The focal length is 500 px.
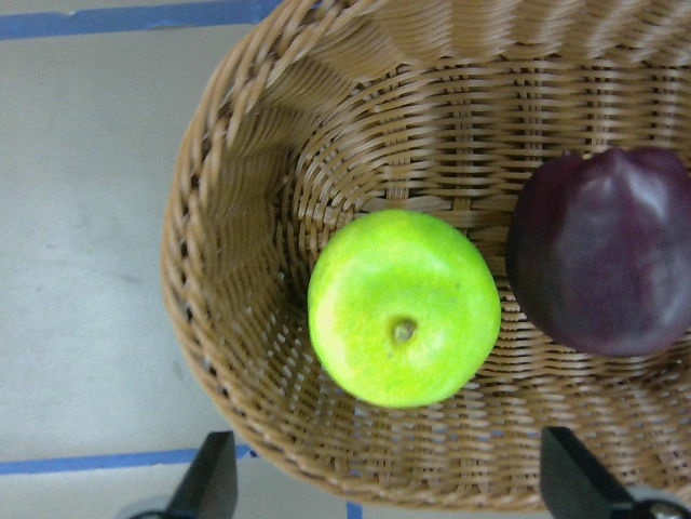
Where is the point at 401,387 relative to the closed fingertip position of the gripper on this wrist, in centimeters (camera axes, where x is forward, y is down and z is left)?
(3.7, -0.7, -0.9)

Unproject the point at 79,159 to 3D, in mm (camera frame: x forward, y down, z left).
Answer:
(241, -48, 129)

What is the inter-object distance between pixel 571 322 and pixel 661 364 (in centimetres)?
12.8

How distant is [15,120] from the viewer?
0.769 ft

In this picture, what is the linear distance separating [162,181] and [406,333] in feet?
0.468

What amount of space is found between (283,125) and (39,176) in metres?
0.128

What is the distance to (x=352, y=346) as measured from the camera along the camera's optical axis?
0.631 feet

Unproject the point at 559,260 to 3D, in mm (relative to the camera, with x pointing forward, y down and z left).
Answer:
(194, 0, -82)

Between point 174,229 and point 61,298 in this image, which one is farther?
point 61,298

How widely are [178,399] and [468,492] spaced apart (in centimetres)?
16.4

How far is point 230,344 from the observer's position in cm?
21.2

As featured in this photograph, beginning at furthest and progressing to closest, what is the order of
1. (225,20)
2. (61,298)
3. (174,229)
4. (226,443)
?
(61,298) > (225,20) > (174,229) > (226,443)

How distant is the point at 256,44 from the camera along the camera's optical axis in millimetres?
166

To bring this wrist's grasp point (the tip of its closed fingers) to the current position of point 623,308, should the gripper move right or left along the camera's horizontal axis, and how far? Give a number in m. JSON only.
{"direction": "right", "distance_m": 0.092}

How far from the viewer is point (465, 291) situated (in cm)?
19.3

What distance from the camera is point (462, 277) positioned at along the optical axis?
19.3 cm

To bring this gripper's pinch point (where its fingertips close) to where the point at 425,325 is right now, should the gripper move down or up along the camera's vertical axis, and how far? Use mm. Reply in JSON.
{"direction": "up", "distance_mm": 32}

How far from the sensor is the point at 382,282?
18.8 centimetres

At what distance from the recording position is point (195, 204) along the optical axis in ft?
0.597

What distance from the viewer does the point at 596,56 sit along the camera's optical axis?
0.747 feet

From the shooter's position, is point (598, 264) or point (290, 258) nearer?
point (598, 264)

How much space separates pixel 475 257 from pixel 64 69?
202 millimetres

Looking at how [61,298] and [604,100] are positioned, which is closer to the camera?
[604,100]

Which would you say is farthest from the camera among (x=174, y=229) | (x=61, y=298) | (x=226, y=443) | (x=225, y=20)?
(x=61, y=298)

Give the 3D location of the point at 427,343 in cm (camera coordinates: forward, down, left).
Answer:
(19.2, 3.2, -3.0)

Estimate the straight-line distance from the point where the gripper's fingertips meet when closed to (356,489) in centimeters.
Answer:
8.3

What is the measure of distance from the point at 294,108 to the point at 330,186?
0.152ft
